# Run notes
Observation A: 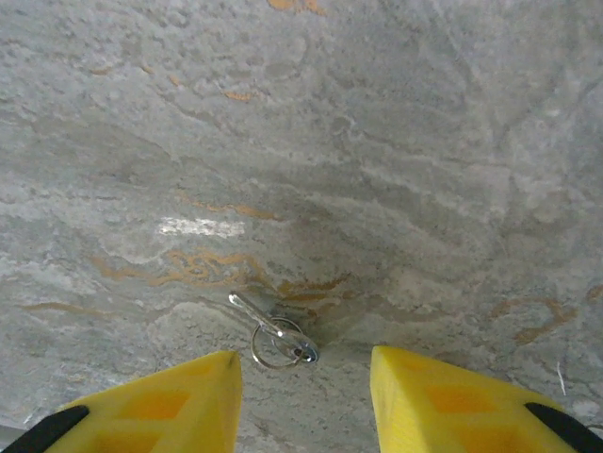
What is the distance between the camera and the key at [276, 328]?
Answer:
4 in.
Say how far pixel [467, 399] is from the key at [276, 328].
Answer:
2 in.
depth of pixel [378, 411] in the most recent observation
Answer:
3 in.
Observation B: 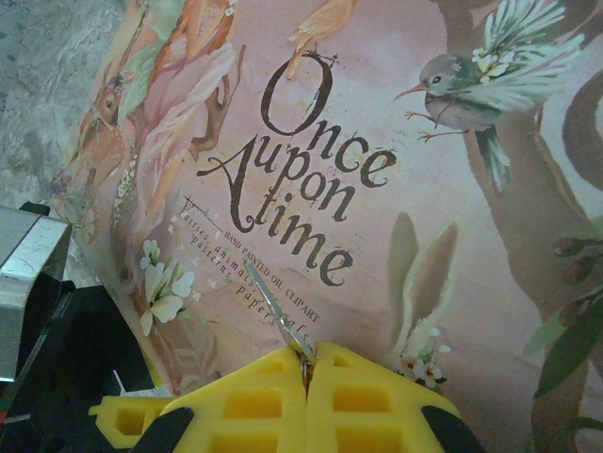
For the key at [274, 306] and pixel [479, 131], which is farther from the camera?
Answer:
The key at [274, 306].
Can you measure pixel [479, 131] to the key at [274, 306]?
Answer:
3 in.
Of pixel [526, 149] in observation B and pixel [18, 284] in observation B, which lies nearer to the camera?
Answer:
Pixel [526, 149] in observation B.
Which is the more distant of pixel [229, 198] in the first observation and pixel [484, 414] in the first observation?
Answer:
Pixel [229, 198] in the first observation.
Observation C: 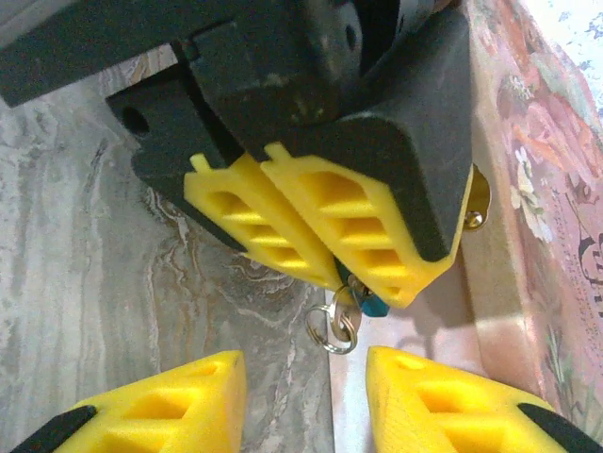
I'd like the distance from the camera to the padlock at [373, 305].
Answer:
4 in.
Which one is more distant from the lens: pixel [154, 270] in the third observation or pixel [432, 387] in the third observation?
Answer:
Pixel [154, 270] in the third observation.
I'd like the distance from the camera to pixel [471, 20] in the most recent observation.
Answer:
5 in.
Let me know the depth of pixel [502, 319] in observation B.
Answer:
3 in.
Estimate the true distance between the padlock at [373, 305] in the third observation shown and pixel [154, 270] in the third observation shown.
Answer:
3 in.
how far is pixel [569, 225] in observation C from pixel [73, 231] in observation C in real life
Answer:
7 in.
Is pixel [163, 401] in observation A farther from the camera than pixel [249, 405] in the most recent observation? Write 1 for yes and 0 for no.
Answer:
0
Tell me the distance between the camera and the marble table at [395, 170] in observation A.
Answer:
3 in.
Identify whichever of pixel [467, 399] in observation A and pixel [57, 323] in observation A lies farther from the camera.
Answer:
Pixel [57, 323] in observation A.
